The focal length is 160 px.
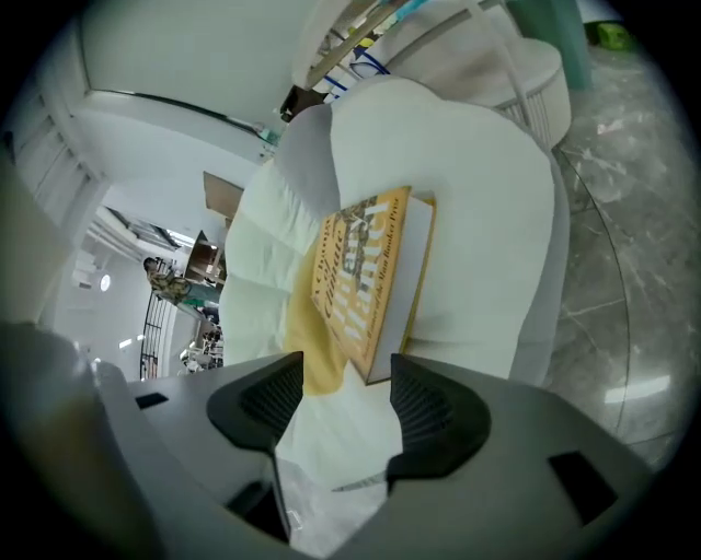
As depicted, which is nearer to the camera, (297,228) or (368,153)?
(368,153)

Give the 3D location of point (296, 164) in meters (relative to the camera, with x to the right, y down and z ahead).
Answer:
(-0.147, -0.310, 0.389)

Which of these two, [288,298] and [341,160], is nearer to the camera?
[341,160]

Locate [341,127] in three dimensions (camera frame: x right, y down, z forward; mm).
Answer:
(-17, -280, 245)

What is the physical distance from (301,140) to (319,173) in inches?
4.57

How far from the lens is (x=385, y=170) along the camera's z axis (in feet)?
0.598

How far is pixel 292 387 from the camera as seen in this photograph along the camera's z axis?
0.081 metres

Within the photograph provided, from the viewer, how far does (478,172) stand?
9.2 centimetres

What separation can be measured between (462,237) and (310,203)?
428 mm

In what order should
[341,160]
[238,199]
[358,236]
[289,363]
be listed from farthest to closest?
[238,199] > [341,160] > [358,236] > [289,363]

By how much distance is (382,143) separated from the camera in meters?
0.175

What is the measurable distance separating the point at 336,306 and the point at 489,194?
15.9 cm

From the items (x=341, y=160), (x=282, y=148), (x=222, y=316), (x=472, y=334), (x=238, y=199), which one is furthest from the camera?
(x=238, y=199)

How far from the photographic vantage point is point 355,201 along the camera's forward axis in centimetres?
25.7

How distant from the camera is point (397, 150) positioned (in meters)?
0.159

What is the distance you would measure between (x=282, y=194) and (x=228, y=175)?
3.700ft

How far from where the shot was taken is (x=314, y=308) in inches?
12.86

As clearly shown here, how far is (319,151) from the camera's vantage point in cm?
32.7

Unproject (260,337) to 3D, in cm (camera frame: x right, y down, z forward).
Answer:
(-28.6, 19.1, 47.0)

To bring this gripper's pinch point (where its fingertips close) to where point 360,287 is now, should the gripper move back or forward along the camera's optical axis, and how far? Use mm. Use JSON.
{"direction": "forward", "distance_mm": 27}

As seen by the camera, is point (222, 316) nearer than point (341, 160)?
No

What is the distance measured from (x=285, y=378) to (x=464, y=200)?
16.8 centimetres

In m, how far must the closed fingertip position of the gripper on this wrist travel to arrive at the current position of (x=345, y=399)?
0.155

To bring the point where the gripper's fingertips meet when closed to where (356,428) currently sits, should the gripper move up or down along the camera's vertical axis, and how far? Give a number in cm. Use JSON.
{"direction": "down", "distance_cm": 14.7}

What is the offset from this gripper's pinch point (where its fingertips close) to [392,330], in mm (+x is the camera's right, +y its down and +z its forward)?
(43, -8, 27)

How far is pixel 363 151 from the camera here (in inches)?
8.31

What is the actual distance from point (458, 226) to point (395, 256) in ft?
0.179
